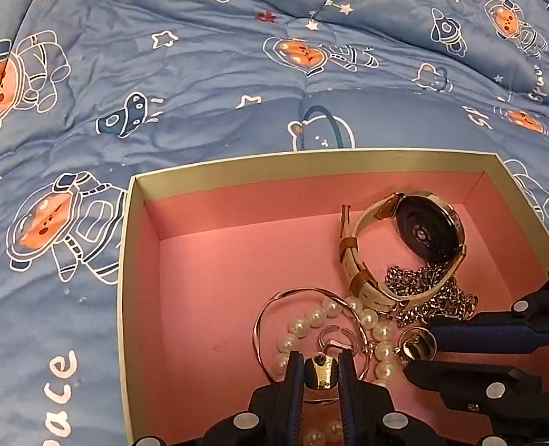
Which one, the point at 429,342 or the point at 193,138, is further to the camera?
the point at 193,138

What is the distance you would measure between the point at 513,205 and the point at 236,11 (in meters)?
0.31

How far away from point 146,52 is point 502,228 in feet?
1.06

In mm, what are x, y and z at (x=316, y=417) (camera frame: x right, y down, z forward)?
(16, 81, 116)

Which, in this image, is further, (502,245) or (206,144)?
(206,144)

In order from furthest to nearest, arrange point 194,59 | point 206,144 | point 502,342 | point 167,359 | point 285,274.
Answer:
1. point 194,59
2. point 206,144
3. point 285,274
4. point 167,359
5. point 502,342

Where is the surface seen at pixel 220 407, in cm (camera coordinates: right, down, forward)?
(-2.5, 7.6, 11.9)

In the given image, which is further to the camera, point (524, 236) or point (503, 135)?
point (503, 135)

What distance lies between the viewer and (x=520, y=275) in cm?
14.6

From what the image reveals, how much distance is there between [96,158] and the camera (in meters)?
0.21

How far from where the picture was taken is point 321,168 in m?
0.15

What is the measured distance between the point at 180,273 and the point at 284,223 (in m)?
0.06

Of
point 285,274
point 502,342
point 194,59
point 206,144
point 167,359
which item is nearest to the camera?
point 502,342

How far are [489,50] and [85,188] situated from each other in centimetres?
45.2

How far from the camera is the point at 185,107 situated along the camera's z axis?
248mm

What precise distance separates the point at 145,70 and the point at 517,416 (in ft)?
1.11

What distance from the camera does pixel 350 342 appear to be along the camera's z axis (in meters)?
0.14

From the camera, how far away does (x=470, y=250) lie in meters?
0.17

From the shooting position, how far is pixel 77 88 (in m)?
0.23

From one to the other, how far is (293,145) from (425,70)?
236 mm

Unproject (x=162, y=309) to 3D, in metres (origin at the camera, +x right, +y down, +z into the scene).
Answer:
(-0.055, 0.040, 0.145)

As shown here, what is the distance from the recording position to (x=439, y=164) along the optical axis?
0.16m

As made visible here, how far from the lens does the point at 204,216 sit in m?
0.17
